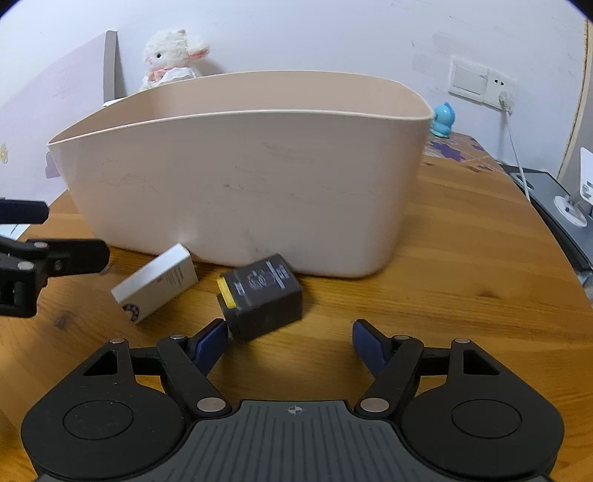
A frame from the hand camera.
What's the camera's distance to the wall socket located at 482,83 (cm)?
Approximately 39.6cm
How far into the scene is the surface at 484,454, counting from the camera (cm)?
Approximately 3.4cm
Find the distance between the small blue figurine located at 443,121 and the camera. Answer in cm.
Approximately 42.4cm
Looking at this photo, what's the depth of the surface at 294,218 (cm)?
Approximately 15.0cm
